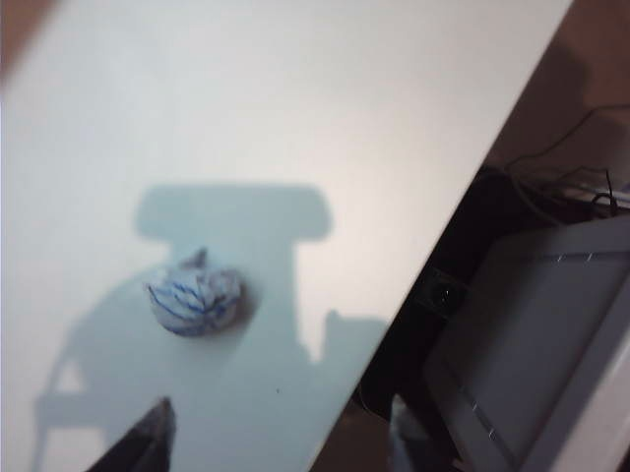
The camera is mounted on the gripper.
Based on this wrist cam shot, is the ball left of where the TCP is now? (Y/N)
Y
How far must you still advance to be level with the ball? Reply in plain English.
Roughly 0.087 m.
